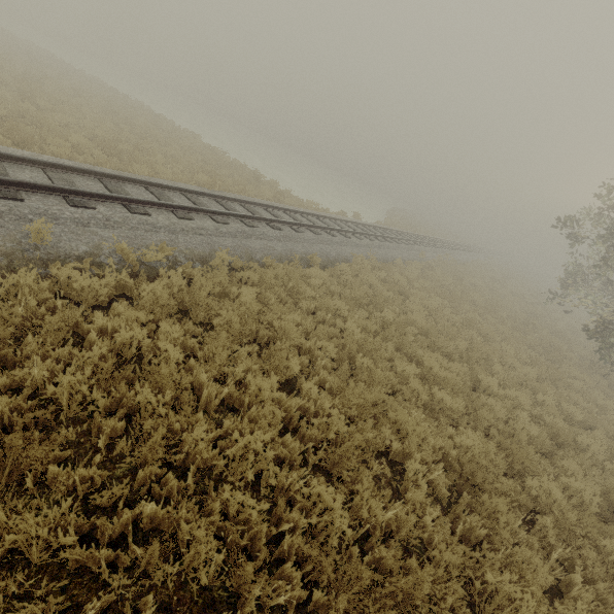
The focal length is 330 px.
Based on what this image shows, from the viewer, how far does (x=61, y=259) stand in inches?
217

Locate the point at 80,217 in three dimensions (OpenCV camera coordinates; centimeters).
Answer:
(-460, -182, 651)

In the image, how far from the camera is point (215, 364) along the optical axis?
504 cm

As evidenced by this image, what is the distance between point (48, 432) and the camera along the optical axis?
142 inches

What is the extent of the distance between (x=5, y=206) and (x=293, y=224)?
28.4 feet

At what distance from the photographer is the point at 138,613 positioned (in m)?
2.79

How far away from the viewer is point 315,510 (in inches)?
159

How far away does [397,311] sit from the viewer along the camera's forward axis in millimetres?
10730

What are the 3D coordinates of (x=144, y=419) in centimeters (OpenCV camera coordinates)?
(-203, 140, 411)

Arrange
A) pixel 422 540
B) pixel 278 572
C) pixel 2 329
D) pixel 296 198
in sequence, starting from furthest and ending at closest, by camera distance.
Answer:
pixel 296 198 → pixel 422 540 → pixel 2 329 → pixel 278 572

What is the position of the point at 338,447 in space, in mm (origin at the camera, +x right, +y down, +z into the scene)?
(443, 1996, 4785)

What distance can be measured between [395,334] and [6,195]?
8.76 metres

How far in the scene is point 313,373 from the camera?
21.2 feet

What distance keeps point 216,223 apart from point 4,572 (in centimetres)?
824

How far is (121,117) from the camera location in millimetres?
17905

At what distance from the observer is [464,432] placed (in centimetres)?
654

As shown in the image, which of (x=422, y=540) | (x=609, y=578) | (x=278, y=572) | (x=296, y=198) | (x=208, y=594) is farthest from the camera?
(x=296, y=198)

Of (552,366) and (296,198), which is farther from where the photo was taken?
(296,198)

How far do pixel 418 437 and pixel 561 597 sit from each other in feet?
8.63

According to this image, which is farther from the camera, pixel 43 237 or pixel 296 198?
pixel 296 198

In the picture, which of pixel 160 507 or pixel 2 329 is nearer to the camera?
pixel 160 507
